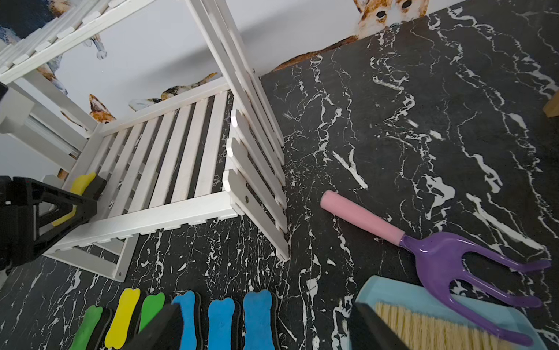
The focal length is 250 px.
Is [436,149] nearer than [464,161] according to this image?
No

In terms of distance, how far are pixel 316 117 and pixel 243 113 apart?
7.92 inches

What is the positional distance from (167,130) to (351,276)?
0.306m

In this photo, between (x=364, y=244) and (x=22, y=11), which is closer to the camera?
(x=364, y=244)

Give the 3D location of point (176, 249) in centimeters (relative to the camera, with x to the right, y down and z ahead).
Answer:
(-17.2, 11.5, 39.8)

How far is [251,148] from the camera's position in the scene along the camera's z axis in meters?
0.270

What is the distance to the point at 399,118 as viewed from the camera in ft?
1.256

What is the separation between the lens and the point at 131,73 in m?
0.613

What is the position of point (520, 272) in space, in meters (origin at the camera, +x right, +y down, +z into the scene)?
(0.227, 0.086, 0.246)

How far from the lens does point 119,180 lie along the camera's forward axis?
325mm

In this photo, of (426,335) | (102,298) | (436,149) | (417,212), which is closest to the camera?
(426,335)

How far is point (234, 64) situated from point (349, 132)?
21.5cm

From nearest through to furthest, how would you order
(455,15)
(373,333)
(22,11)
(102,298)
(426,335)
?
(373,333) < (426,335) < (102,298) < (455,15) < (22,11)

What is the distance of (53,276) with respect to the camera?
46.7 centimetres

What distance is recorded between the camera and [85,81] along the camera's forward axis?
631mm

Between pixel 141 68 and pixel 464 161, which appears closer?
pixel 464 161

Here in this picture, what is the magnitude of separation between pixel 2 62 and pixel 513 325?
562mm

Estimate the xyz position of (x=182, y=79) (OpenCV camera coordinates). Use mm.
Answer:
(-255, -232, 630)

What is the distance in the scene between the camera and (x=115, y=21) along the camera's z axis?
0.646 feet

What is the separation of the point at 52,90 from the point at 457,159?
566mm

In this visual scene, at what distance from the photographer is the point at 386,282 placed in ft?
0.891

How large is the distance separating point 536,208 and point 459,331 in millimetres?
147

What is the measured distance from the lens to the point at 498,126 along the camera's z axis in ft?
1.071
